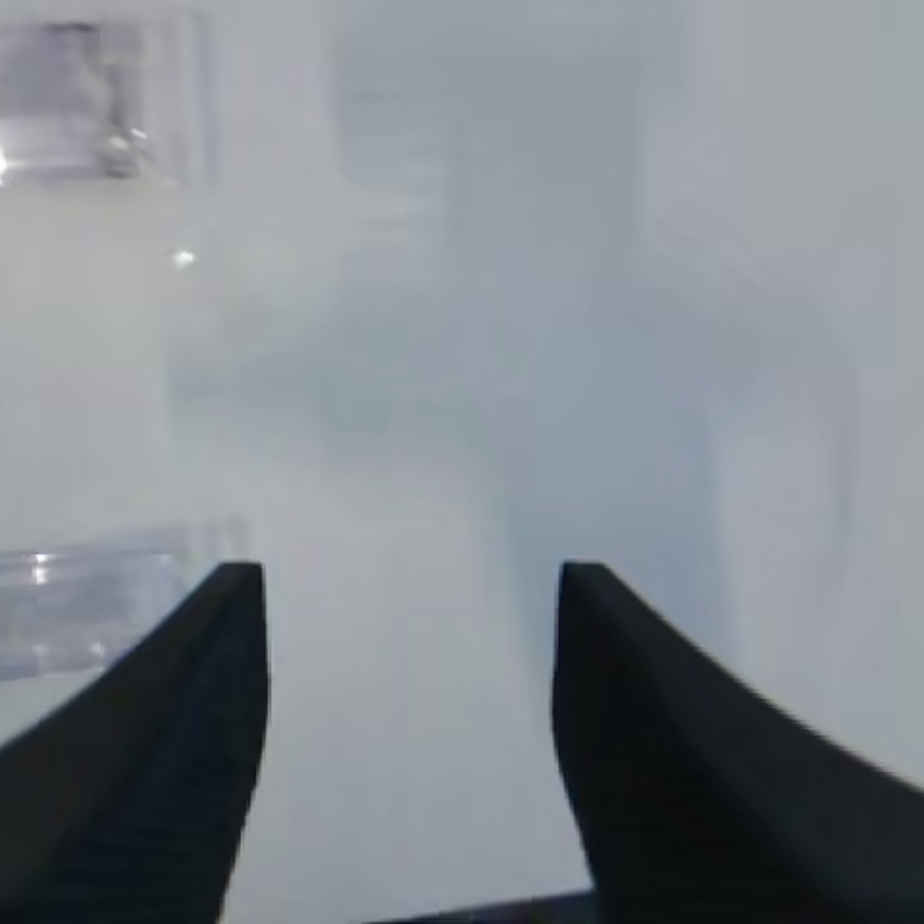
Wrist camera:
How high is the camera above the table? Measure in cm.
The camera is at 23.1 cm.

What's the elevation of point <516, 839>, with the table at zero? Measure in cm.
It's 0.0 cm up.

